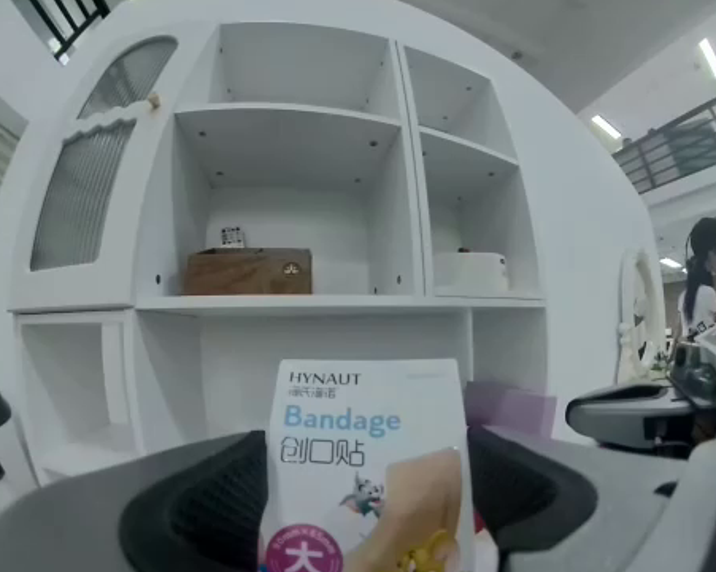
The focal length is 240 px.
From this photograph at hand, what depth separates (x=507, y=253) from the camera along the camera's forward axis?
19.73 inches

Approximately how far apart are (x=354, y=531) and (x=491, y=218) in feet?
2.145

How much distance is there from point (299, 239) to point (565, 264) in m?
0.927

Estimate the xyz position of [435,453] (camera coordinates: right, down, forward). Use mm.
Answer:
(28, 60, 71)

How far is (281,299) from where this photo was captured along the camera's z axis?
29.9 centimetres

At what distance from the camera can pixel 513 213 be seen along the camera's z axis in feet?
1.579

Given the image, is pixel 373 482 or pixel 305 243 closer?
pixel 373 482

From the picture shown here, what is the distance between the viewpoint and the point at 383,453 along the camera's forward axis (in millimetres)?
71

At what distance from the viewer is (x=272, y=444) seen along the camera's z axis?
74 mm

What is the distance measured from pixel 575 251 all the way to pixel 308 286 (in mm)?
1026

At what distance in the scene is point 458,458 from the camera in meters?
0.070

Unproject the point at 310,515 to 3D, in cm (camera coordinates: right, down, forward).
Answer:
(-1.7, 7.5, 5.7)

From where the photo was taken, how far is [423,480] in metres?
0.066

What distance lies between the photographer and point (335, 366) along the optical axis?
0.304 ft

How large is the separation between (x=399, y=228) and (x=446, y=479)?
15.02 inches

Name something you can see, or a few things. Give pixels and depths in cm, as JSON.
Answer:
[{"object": "packet", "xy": [369, 514], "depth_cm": 5.8}]

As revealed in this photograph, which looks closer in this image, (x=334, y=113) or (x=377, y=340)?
(x=334, y=113)

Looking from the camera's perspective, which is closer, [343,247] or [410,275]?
[410,275]
